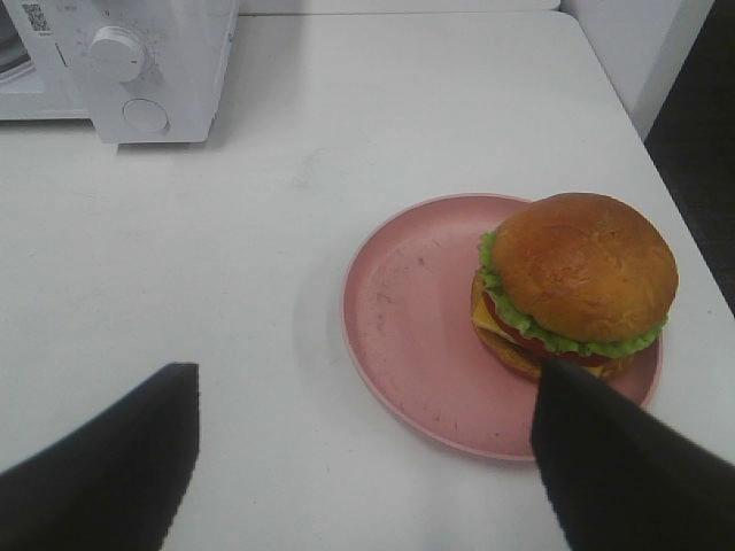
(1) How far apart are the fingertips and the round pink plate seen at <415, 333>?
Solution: ~27.4 cm
